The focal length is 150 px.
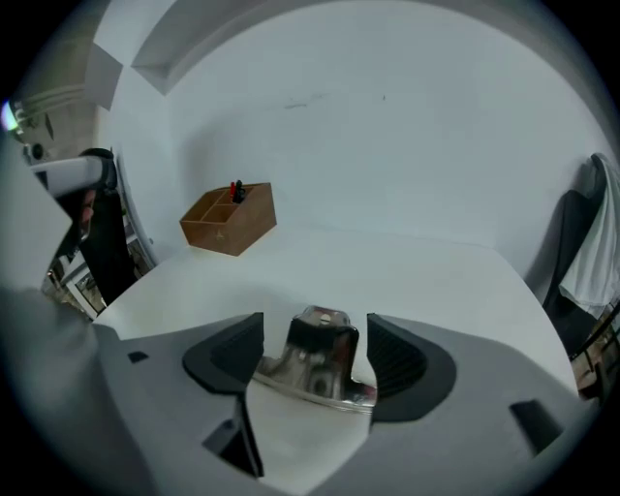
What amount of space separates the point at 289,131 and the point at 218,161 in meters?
0.250

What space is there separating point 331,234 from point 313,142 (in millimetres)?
213

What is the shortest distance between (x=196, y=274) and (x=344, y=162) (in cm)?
38.2

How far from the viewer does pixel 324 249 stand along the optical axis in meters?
0.297

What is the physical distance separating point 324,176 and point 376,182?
11.5 centimetres

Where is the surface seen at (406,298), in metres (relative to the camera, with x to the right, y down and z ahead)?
(0.141, 0.080, 0.188)

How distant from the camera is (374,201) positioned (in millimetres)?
304

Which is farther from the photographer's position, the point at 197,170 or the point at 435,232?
the point at 197,170

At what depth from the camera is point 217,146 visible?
1.120ft

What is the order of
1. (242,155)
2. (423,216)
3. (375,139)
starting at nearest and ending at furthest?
1. (375,139)
2. (423,216)
3. (242,155)

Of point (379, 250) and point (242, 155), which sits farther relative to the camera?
point (242, 155)

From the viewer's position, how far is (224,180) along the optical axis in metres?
0.395

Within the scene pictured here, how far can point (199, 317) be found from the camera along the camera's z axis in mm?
174

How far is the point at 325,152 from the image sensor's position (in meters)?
0.282

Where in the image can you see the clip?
[316,362]

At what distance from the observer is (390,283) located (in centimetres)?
21.4

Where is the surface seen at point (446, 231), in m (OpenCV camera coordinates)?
(0.324, -0.033, 0.277)

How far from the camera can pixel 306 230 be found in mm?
376
